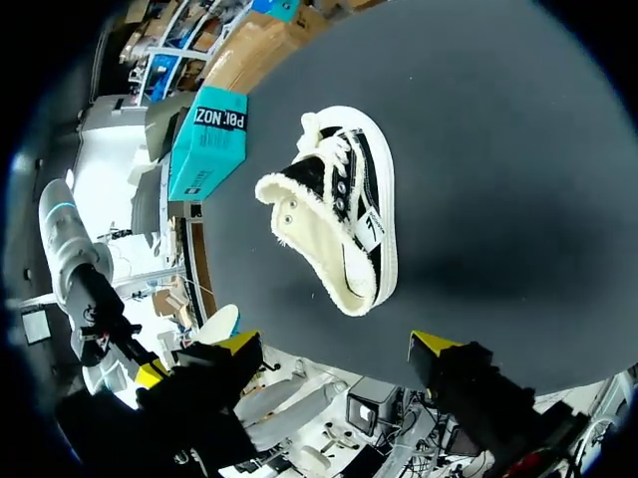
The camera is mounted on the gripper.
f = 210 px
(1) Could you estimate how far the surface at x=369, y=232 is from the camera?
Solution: about 205 mm
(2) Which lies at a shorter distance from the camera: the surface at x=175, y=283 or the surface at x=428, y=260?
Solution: the surface at x=428, y=260
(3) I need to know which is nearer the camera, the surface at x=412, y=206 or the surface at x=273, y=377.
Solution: the surface at x=412, y=206
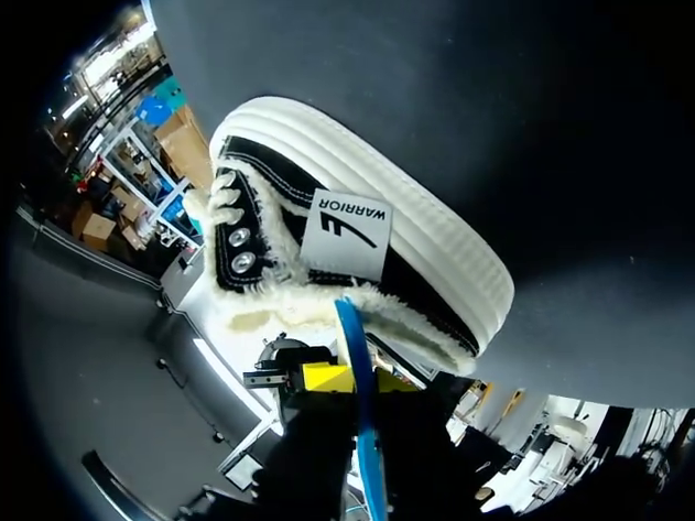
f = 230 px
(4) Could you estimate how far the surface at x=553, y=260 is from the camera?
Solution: about 66 mm
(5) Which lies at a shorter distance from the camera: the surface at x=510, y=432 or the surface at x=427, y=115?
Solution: the surface at x=427, y=115
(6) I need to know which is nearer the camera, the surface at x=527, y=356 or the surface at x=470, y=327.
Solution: the surface at x=470, y=327
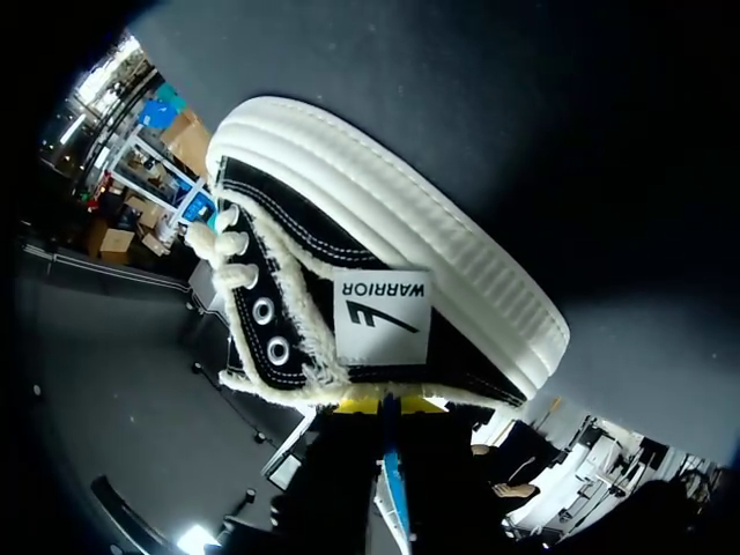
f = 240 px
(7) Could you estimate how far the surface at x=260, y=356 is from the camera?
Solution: about 94 mm
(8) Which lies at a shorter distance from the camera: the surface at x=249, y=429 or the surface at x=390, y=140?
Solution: the surface at x=390, y=140
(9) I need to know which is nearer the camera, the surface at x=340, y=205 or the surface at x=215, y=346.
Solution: the surface at x=340, y=205
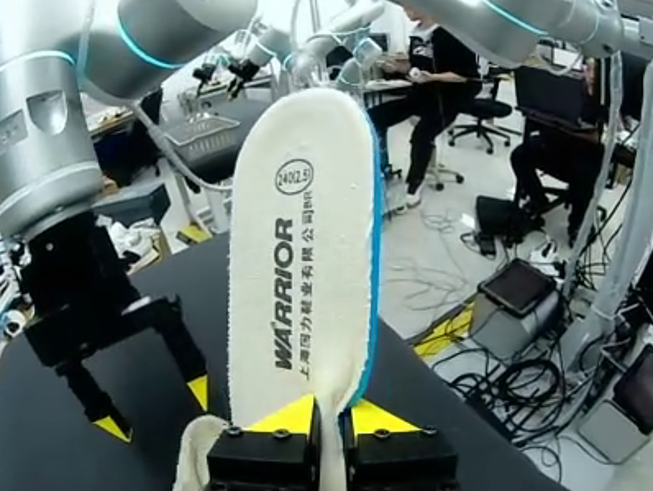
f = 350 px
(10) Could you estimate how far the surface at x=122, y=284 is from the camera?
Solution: about 237 mm
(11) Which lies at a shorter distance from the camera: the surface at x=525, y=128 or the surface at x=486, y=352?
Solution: the surface at x=486, y=352
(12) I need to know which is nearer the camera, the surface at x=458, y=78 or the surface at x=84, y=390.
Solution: the surface at x=84, y=390
